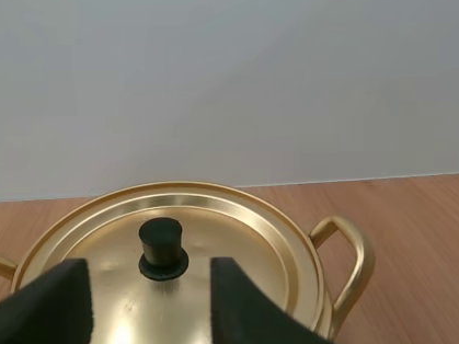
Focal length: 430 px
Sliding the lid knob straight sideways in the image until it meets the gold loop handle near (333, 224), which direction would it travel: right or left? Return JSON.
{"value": "right"}
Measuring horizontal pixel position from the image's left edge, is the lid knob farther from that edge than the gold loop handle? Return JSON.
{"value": "no"}
